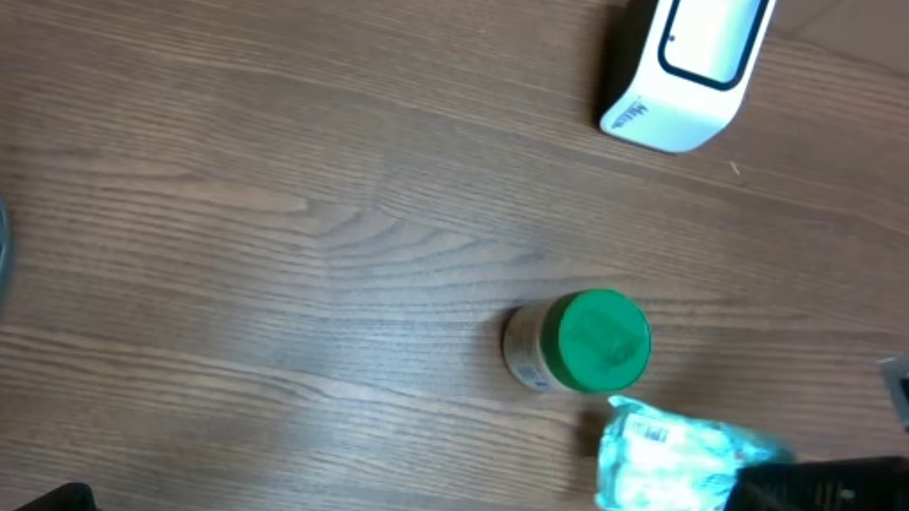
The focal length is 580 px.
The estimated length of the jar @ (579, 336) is 9.8 centimeters.
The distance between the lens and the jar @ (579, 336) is 35.2 centimeters.
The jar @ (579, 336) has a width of 5.9 centimeters.
